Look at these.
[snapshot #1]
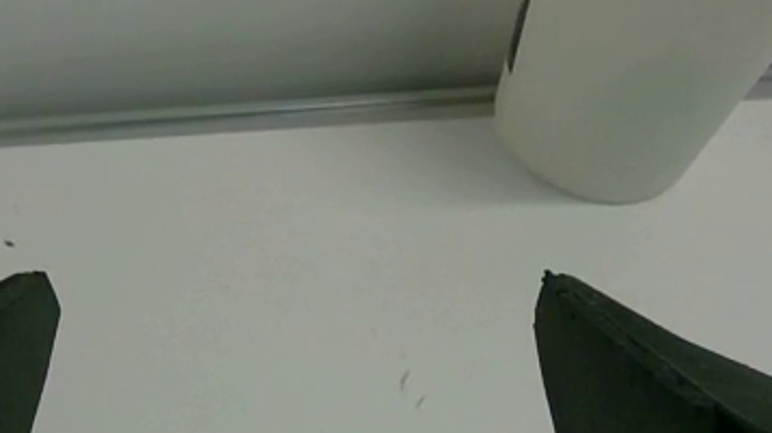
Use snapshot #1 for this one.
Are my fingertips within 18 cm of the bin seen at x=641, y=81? No.
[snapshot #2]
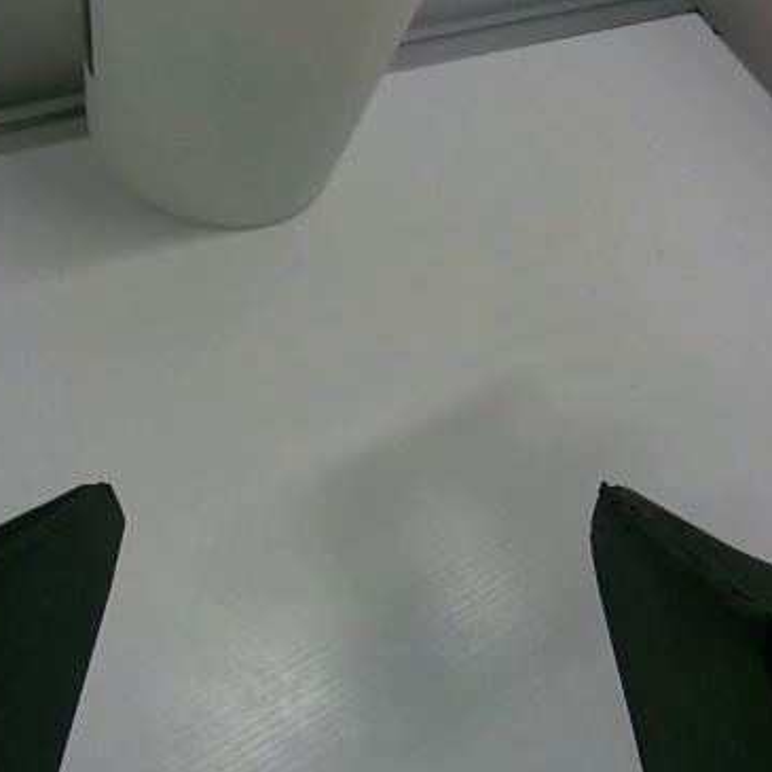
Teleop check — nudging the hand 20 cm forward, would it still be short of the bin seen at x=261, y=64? Yes.
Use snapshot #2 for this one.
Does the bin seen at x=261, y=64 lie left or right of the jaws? Left.
